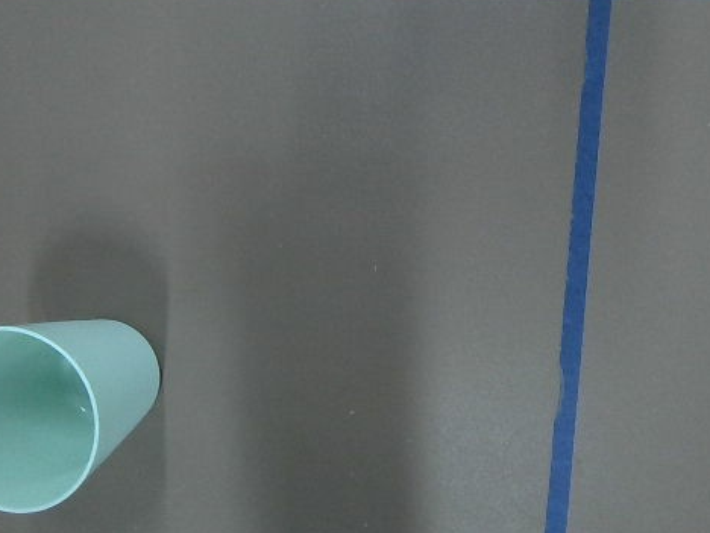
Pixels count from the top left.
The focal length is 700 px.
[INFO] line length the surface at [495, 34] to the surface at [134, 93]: 18 centimeters
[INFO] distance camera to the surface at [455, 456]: 35 centimeters
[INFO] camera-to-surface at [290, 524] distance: 36 centimeters
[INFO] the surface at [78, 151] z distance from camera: 36 centimeters
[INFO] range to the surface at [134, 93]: 36 centimeters
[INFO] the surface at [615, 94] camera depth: 32 centimeters
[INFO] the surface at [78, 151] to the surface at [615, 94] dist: 27 centimeters
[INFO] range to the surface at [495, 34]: 33 centimeters
